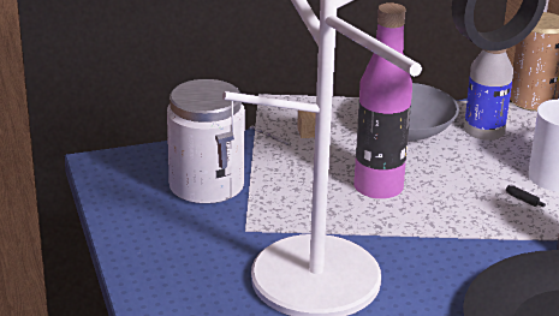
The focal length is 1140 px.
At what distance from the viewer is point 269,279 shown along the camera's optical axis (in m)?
1.190

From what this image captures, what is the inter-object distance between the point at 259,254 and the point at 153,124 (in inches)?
25.92

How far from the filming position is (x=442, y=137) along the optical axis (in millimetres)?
1476

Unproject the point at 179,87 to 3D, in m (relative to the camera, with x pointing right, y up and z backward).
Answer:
(-0.115, 0.082, -1.316)

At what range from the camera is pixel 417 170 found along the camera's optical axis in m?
1.405

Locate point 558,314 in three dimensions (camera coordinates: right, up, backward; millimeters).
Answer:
(285, -160, -1165)

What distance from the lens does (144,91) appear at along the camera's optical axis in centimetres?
181.1

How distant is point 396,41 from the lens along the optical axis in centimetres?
126.0

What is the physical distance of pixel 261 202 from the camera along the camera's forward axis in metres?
1.336

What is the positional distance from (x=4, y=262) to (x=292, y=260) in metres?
1.367

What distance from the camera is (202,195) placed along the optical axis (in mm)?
1320

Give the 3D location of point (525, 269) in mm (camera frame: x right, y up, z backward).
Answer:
(262, -119, -1213)

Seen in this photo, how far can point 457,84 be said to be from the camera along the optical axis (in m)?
1.994

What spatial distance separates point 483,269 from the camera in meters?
1.235
